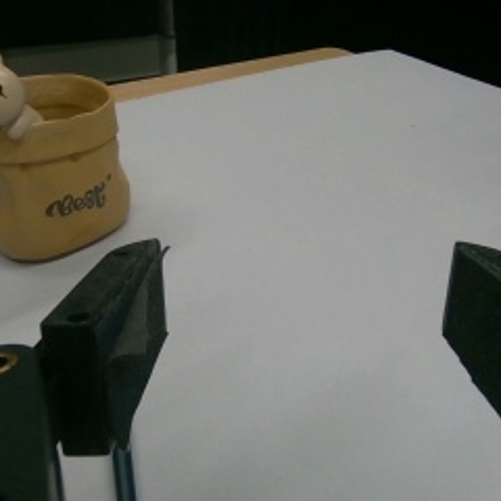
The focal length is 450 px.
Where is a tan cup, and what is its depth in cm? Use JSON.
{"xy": [51, 182], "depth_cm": 22.5}
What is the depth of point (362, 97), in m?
0.49
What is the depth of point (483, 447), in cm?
18.4
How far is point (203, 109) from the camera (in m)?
0.43
